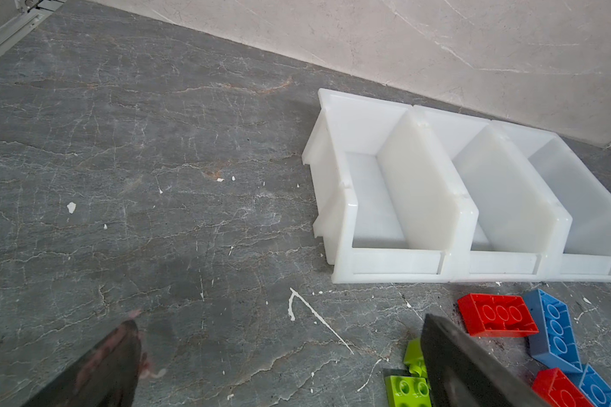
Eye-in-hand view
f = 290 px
Q: Which half of the picture (right or left) would you mask so that the green brick at [408, 389] disappears?
A: Right
Q: To slide the blue rectangular plastic brick at [551, 346] away from the green brick at [408, 389], which way should I push it, right or left, from the camera's view?
A: Right
